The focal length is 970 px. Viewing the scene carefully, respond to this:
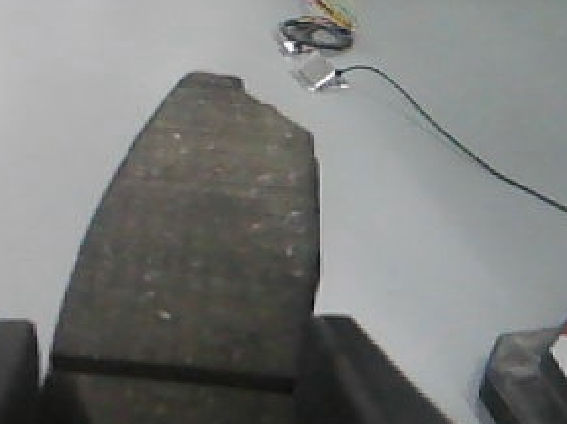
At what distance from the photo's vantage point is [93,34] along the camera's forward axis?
92.38 inches

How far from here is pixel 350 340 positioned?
0.111 metres

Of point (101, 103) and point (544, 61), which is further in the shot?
point (544, 61)

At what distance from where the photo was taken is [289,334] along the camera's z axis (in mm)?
123

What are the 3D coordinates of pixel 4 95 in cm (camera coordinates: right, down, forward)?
(-60.7, -25.3, 205.3)

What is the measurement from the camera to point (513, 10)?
289.1 cm

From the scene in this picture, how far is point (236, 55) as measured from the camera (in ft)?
7.824

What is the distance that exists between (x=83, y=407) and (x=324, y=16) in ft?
8.158

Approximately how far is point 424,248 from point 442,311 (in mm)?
172

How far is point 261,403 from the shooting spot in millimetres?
117

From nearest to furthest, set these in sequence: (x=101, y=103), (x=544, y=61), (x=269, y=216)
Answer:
1. (x=269, y=216)
2. (x=101, y=103)
3. (x=544, y=61)

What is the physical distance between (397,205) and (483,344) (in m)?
0.386

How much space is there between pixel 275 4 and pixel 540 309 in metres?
1.238

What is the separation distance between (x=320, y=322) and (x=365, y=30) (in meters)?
2.573

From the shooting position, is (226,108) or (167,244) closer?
(167,244)

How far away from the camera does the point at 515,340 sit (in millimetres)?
1622

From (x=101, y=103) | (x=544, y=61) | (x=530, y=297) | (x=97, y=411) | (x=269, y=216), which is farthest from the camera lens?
(x=544, y=61)

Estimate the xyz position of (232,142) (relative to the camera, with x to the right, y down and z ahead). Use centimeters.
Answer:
(-0.8, -1.0, 14.6)

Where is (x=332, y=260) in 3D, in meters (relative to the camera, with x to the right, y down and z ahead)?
(0.087, 0.087, 1.788)

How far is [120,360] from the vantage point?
116mm

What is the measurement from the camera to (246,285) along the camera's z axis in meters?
0.127

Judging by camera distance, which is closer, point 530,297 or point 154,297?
point 154,297

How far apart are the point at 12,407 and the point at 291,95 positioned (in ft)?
7.183
